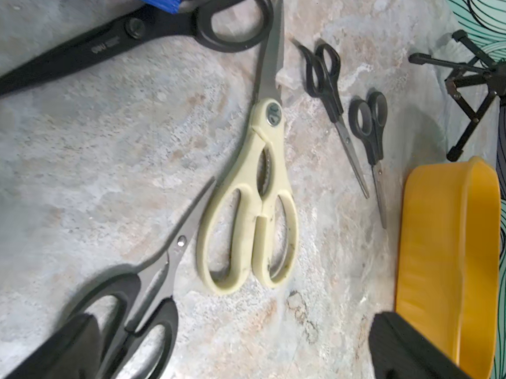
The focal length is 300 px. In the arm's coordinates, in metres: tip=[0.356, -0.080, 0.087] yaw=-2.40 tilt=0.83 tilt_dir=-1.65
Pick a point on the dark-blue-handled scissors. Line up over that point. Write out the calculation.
Dark-blue-handled scissors: pixel (144, 305)
Spot straight below the gripper: (143, 269)
Offset right in the image ≈ 0.001 m
Offset up in the image ≈ -0.018 m
Image right, in the arm's axes = (cos(yaw), sin(yaw)) = (cos(-2.40), sin(-2.40)) = (-0.737, -0.675)
Image up, in the arm's axes = (-sin(yaw), cos(yaw)) = (0.675, -0.737)
Move = offset right × image right + offset up × image up = 0.001 × (-0.737, -0.675) + (-0.018) × (0.675, -0.737) = (-0.013, 0.013) m
Goal = tip + move = (0.356, -0.080) + (-0.013, 0.013) = (0.343, -0.067) m
Distance to move = √((-0.013)² + 0.013²) = 0.018 m
Lined up before moving (within 0.02 m)? 0.018 < 0.02, so yes
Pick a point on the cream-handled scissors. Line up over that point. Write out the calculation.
Cream-handled scissors: pixel (254, 235)
Spot straight below the gripper: (143, 269)
Offset right in the image ≈ 0.077 m
Offset up in the image ≈ 0.007 m
Image right, in the arm's axes = (cos(yaw), sin(yaw)) = (cos(-2.40), sin(-2.40)) = (-0.737, -0.675)
Image up, in the arm's axes = (-sin(yaw), cos(yaw)) = (0.675, -0.737)
Move = offset right × image right + offset up × image up = 0.077 × (-0.737, -0.675) + 0.007 × (0.675, -0.737) = (-0.052, -0.057) m
Goal = tip + move = (0.356, -0.080) + (-0.052, -0.057) = (0.304, -0.137) m
Distance to move = √((-0.052)² + (-0.057)²) = 0.077 m
Lined up before moving (within 0.02 m)? 0.077 ≥ 0.02, so no
